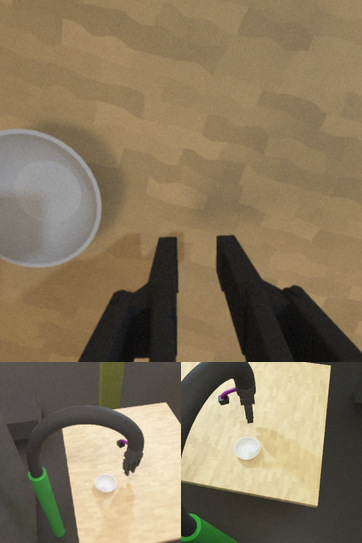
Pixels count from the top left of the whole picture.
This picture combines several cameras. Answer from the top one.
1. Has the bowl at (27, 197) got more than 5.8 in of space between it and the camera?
Yes.
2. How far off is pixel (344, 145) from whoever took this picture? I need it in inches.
7.5 in.
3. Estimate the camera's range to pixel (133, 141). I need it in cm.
18.4 cm.
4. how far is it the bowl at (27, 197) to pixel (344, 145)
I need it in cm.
25.7 cm.
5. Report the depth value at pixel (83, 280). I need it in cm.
21.1 cm.
